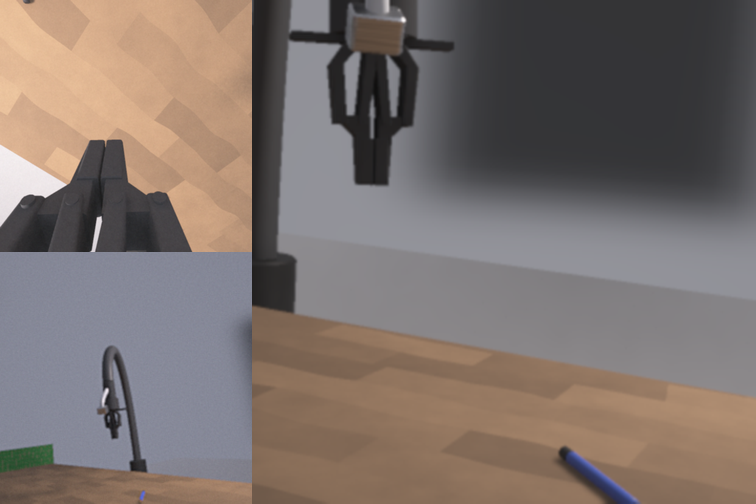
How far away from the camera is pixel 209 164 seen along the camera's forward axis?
11.25 inches

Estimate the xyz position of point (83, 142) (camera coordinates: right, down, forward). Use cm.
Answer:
(-7.1, 2.8, 27.1)

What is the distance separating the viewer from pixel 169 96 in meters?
0.24

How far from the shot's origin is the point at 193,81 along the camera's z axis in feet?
0.77

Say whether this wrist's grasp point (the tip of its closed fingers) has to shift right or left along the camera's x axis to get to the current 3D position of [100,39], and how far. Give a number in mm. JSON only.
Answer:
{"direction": "left", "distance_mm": 22}

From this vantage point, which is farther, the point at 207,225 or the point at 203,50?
the point at 207,225

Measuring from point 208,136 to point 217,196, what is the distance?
136 millimetres

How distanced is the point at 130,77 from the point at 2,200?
1.50m

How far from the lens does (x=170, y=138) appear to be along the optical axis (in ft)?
0.88

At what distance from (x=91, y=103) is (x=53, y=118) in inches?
2.64

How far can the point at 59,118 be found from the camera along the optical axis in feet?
0.84

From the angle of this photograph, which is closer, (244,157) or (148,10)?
(148,10)

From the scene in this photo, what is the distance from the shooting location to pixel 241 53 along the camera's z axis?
220mm

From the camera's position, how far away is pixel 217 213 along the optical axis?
32.8cm

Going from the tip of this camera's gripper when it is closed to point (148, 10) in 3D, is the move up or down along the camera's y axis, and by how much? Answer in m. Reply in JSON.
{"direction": "up", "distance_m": 0.165}

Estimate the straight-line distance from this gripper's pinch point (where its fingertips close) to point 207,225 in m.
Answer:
0.36

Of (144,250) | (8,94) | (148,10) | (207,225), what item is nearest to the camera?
(148,10)

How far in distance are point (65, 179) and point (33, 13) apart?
260mm

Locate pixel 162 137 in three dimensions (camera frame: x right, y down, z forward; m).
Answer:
(0.061, 0.019, 0.267)

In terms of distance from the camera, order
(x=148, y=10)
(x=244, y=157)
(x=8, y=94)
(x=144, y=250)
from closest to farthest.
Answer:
(x=148, y=10) → (x=8, y=94) → (x=244, y=157) → (x=144, y=250)

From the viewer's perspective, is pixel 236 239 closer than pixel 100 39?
No

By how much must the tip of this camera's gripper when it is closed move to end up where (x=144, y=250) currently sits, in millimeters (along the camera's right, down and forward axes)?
(63, 333, 351)

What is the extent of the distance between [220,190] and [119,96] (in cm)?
26.3

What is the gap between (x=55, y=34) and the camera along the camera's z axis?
0.697 feet

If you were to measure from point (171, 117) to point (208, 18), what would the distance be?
5.39 inches

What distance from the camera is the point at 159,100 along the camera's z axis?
0.24 metres

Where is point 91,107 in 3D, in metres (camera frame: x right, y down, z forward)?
(-0.054, -0.028, 0.248)
